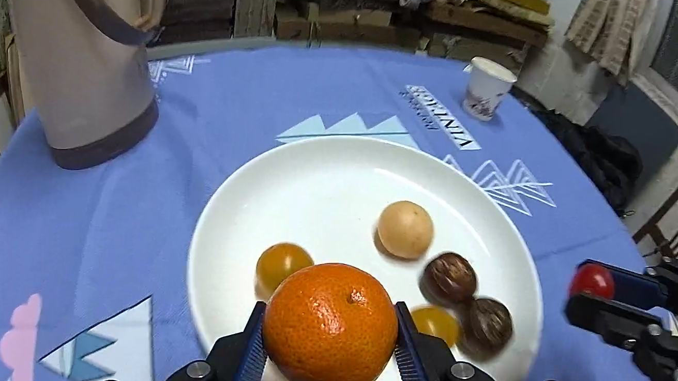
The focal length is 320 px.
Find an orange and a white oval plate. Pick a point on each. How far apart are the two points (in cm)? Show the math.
Orange: at (329, 328), depth ≈ 8.9 cm
White oval plate: at (320, 195), depth ≈ 27.1 cm
Gap across the image ≈ 5.8 cm
Depth gap = 27.1 − 8.9 = 18.2 cm
Total distance = √(gap across the image² + depth gap²) = √(5.8² + 18.2²) = 19.1 cm
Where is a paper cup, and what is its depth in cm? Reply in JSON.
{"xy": [490, 80], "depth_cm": 38.4}
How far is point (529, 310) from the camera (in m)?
0.20
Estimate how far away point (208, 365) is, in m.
0.08
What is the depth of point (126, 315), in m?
0.19
